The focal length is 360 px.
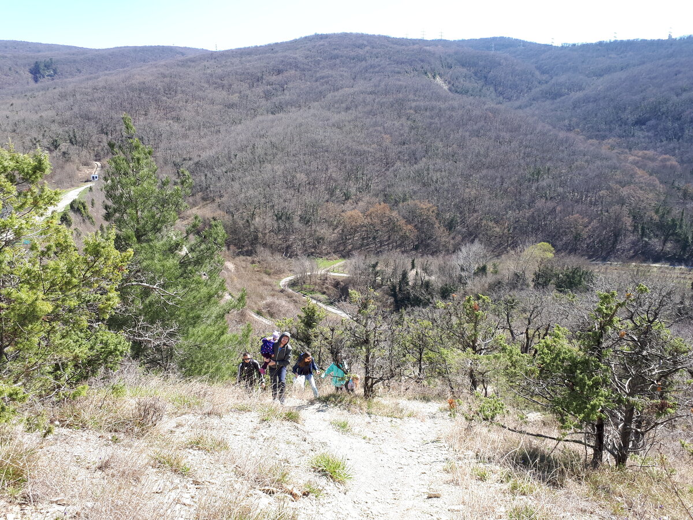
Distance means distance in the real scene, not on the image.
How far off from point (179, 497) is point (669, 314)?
77.5 ft

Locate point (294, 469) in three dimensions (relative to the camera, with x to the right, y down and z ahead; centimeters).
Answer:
(-55, 222, 384)

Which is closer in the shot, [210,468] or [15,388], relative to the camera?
[15,388]

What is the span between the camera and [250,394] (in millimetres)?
6156

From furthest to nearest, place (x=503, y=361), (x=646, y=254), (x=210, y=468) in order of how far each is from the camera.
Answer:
(x=646, y=254) > (x=503, y=361) > (x=210, y=468)

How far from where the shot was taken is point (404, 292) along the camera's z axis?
1797 inches

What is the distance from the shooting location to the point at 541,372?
4.57 metres

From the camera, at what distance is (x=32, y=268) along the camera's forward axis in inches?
133

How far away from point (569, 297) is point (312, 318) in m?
12.1

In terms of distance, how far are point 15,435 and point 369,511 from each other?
3.20 m

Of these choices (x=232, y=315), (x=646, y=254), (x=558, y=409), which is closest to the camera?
(x=558, y=409)

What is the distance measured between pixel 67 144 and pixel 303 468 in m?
96.1

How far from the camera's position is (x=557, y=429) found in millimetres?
6473

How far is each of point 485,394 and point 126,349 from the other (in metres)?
7.93

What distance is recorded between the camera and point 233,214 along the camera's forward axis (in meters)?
69.0

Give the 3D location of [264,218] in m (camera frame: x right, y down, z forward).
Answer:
(-15.65, -7.85, 68.75)

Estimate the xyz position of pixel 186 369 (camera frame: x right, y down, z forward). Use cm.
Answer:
(-440, 300, 991)

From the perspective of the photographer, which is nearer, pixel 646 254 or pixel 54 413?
pixel 54 413

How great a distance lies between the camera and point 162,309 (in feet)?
31.0

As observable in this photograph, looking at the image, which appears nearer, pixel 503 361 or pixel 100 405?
pixel 100 405

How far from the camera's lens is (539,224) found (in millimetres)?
71750

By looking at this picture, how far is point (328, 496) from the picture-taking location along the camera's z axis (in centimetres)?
349

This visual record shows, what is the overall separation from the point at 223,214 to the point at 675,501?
234ft
